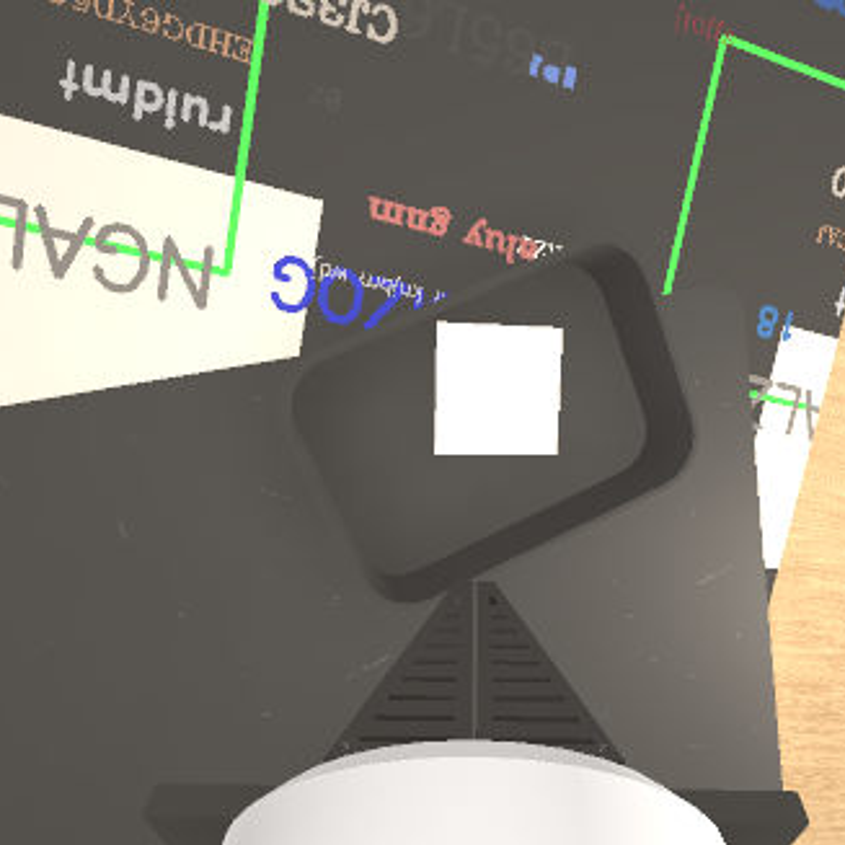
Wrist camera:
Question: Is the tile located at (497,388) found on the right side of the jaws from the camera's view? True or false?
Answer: true

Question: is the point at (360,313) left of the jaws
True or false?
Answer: true

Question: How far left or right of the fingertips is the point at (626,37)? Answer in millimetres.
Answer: right 71 millimetres

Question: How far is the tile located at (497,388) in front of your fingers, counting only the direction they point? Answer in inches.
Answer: 6.7 inches

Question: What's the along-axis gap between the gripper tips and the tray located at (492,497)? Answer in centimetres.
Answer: 14.3 centimetres

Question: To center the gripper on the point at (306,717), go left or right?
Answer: left

